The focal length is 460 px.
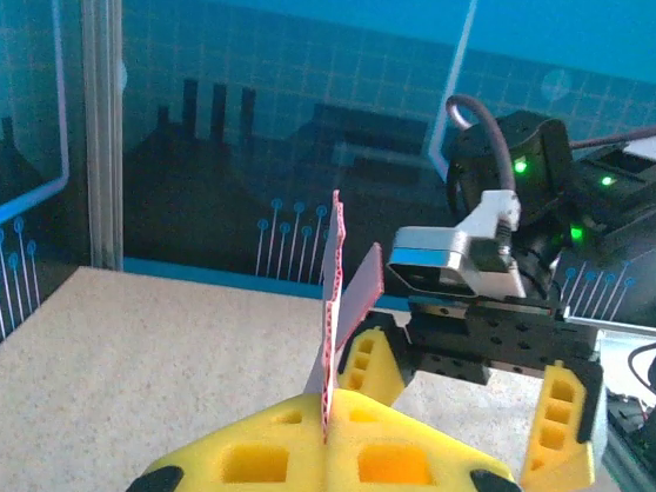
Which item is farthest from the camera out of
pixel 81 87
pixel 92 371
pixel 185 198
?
pixel 185 198

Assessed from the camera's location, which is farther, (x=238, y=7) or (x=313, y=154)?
(x=313, y=154)

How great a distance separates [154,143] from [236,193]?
0.482ft

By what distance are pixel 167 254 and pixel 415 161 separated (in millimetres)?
441

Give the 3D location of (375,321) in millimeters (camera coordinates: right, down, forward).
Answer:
(31, 50, 303)

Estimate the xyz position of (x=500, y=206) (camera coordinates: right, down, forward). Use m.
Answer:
(0.089, -0.020, 0.238)

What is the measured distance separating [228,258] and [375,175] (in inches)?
11.21

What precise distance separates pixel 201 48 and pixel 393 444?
68.6 centimetres

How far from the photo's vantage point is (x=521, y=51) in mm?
664

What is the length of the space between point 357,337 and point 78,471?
0.971ft

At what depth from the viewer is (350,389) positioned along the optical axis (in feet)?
0.93

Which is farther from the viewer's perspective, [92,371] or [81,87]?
[81,87]

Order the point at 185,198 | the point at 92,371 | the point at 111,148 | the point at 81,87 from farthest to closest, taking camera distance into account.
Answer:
the point at 185,198
the point at 111,148
the point at 81,87
the point at 92,371

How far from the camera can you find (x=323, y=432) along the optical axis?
0.241 feet

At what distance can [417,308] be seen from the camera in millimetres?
311

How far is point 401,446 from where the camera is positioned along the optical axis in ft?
0.23

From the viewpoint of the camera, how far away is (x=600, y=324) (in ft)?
2.73

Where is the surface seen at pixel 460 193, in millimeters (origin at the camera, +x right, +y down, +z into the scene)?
(92, -36, 320)

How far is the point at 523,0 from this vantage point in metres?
0.64

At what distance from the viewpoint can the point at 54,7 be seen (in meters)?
0.54

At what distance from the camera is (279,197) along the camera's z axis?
743mm

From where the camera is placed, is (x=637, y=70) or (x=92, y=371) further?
(x=637, y=70)

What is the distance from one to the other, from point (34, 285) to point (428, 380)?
52.9 centimetres
